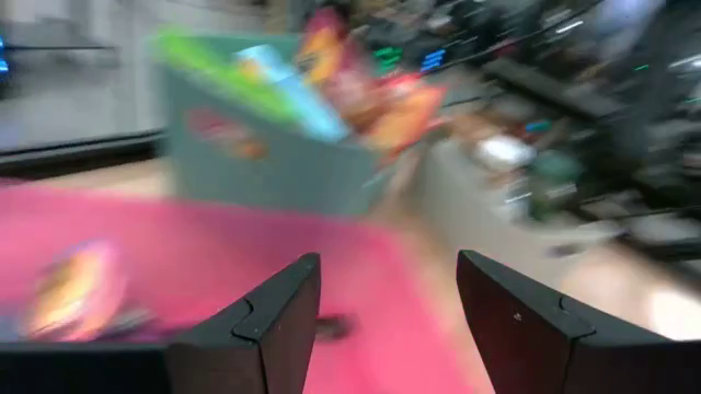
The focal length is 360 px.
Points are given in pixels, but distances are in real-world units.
Measure the straight-line distance from the spot at pixel column 388, row 358 to the spot at pixel column 282, row 337. -> 175 mm.
Order the spot at pixel column 282, row 337 and the spot at pixel column 388, row 358 by distance to the camera: which is closest? -> The spot at pixel column 282, row 337.
Depth estimate for the spot at pixel column 594, row 108, please. -> 853 mm.
I'd like to know the distance between the spot at pixel column 593, row 322 and the spot at pixel column 594, row 108. -> 989 mm.
Give an estimate of the distance between the spot at pixel column 313, row 297 and the spot at pixel column 140, row 210. -> 143 mm.
How much farther into the scene does the spot at pixel column 140, row 210 lie than the spot at pixel column 313, row 297? -> 97 mm.
